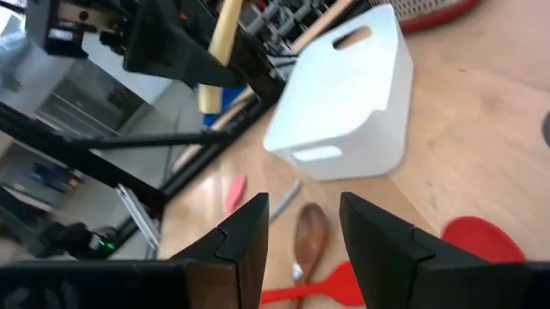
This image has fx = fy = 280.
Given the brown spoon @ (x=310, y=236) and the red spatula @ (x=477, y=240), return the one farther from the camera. The brown spoon.
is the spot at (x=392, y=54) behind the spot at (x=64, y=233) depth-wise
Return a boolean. False
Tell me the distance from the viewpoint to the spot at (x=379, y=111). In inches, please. 10in.
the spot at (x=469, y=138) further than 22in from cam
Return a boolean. False
